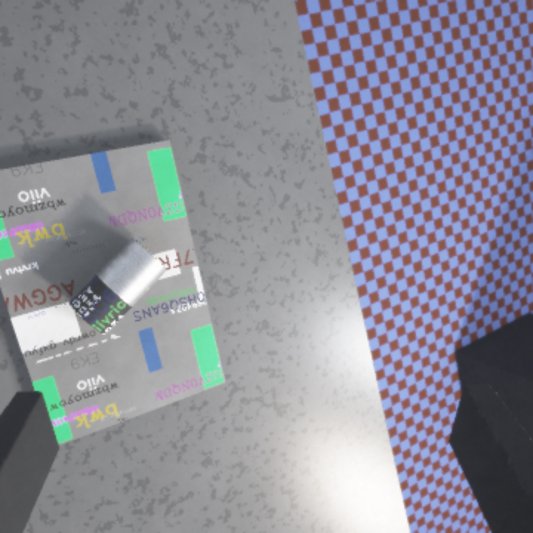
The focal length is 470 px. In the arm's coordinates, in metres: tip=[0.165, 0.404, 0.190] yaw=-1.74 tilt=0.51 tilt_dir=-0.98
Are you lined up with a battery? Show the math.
Battery: pixel (117, 286)
Going straight down, the gripper lands at: (110, 254)
Offset right in the image: about 0.001 m
Offset up in the image: about -0.017 m
Image right, in the arm's axes = (cos(yaw), sin(yaw)) = (cos(-1.74), sin(-1.74)) = (-0.168, -0.986)
Image up, in the arm's axes = (-sin(yaw), cos(yaw)) = (0.986, -0.168)
Move = offset right * image right + offset up * image up = 0.001 * (-0.168, -0.986) + (-0.017) * (0.986, -0.168) = (-0.017, 0.002) m
Goal = tip + move = (0.165, 0.404) + (-0.017, 0.002) = (0.148, 0.406) m
Distance to move = sqrt((-0.017)^2 + 0.002^2) = 0.017 m
Lined up (within 0.02 m)? 0.017 < 0.02, so yes
